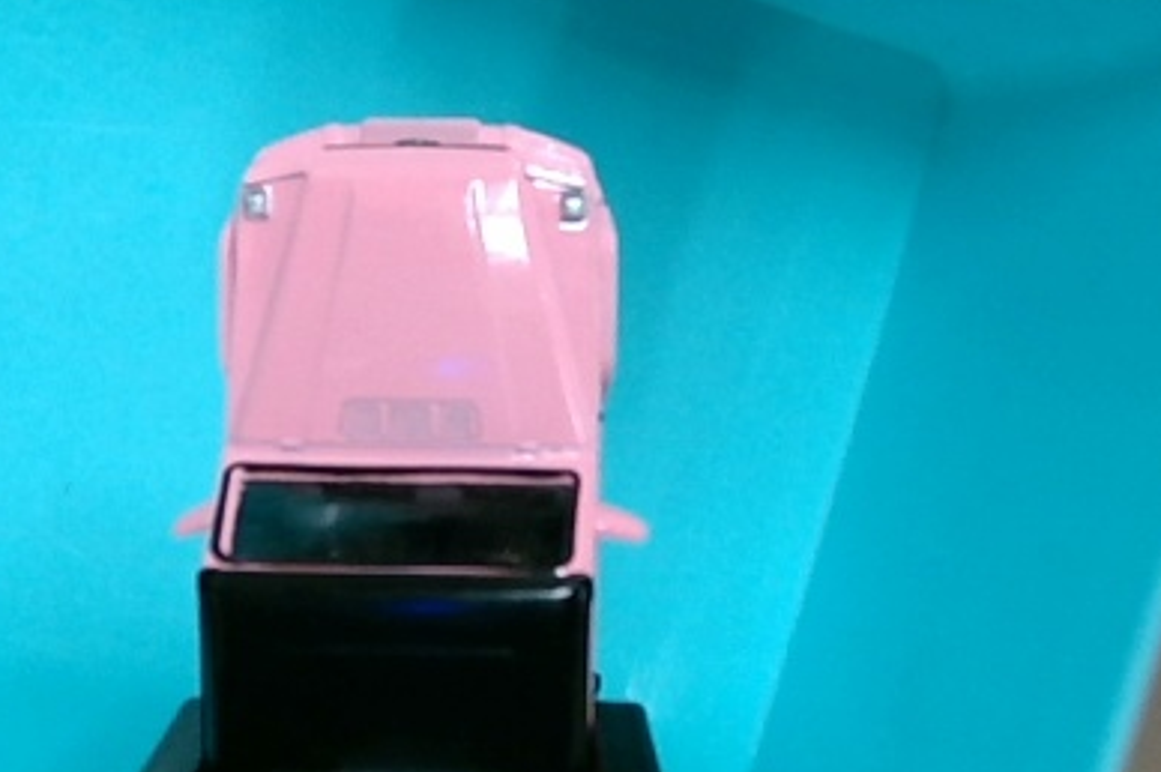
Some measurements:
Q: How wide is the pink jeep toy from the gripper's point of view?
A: 2.0 in
